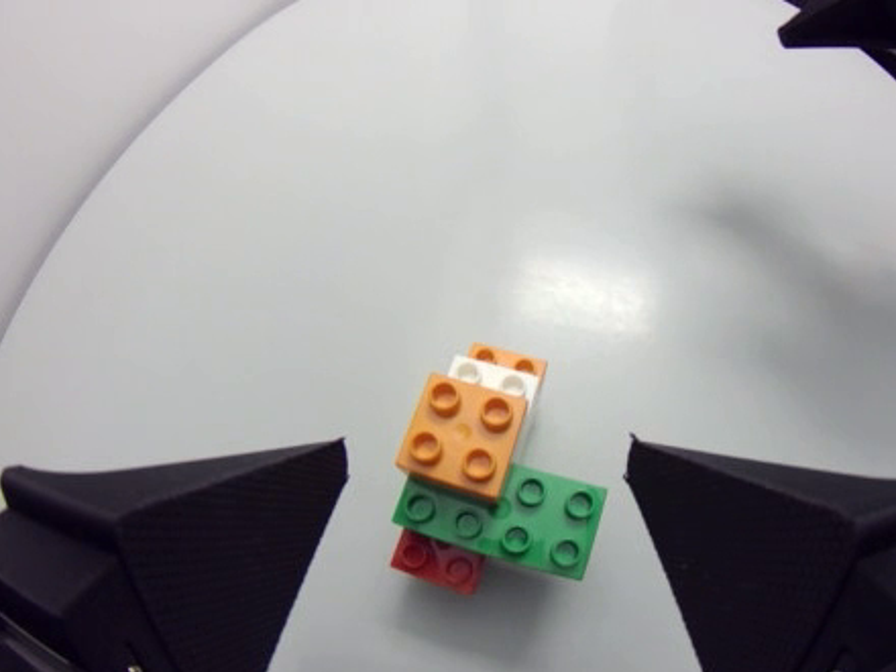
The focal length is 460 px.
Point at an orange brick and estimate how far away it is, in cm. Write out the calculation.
Position in the image: (461, 436)
Edges: (413, 420), (512, 451)
Size in pixels = √((512 − 413)² + (451 − 420)²) = 104 px
Physical size ≈ 3.0 cm
Distance from the camera = focal length × physical size ÷ size in pixels = 460 × 3.0 ÷ 104 = 13.3 cm
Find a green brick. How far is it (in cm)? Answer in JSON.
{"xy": [534, 530], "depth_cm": 13.4}
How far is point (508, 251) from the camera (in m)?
0.257
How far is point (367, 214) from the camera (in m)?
0.278
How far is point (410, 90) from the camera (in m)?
0.349
